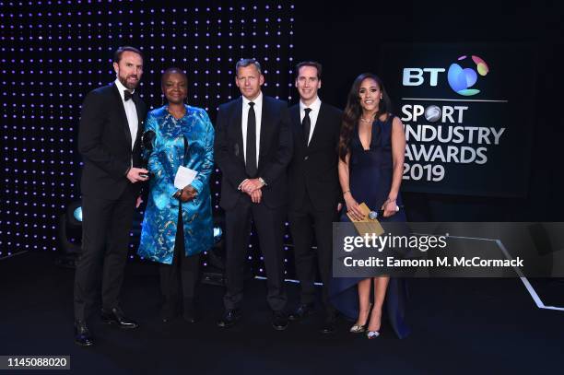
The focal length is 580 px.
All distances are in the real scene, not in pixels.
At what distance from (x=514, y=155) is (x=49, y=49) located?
4469 mm

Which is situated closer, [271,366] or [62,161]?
[271,366]

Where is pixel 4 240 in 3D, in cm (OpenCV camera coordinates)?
(-281, 54, 584)

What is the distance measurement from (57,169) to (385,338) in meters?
3.66

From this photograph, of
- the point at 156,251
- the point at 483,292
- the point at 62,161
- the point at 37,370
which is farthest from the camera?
the point at 62,161

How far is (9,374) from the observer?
10.1ft

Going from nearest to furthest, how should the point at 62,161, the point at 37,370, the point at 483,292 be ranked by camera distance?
the point at 37,370 → the point at 483,292 → the point at 62,161

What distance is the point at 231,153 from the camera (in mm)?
3684

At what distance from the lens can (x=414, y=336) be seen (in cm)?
373

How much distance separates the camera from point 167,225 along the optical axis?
3.71 meters

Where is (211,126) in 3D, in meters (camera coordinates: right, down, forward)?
(-0.46, -0.40, 3.78)

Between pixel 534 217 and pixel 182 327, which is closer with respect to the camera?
pixel 182 327

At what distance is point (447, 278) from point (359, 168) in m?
2.08

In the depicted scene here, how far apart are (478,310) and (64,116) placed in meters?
4.09

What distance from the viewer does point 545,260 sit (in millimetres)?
5168

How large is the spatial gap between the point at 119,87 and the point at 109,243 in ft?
3.22

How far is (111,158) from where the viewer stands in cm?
346

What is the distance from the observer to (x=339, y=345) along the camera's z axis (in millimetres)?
3551

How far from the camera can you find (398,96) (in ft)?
18.0

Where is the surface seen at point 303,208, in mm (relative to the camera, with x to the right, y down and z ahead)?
(142, 139, 3781)

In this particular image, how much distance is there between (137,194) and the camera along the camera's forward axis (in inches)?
148

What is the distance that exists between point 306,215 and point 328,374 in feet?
3.50

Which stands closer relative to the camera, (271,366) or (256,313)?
(271,366)
